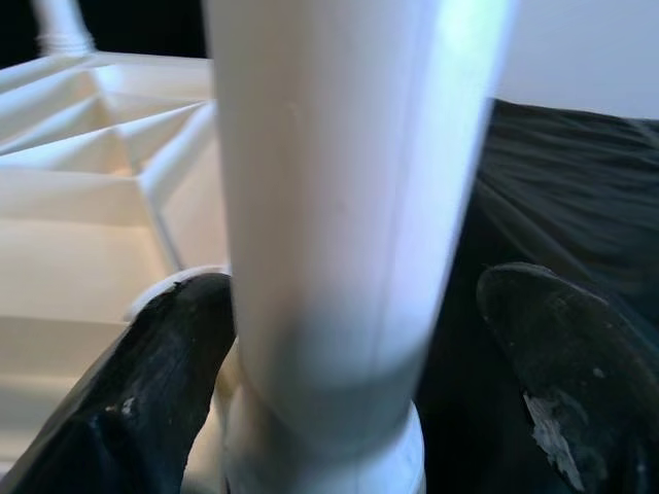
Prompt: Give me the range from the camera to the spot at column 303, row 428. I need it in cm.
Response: 7.0 cm

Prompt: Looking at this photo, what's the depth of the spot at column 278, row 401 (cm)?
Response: 6.9 cm

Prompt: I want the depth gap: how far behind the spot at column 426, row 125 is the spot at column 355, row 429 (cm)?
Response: 2.4 cm

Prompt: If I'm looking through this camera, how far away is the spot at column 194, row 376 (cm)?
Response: 7.0 cm

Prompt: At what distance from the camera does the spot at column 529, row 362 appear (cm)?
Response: 7.5 cm

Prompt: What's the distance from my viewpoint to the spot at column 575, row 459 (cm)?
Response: 6.5 cm

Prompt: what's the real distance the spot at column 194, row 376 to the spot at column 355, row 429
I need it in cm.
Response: 2.9 cm

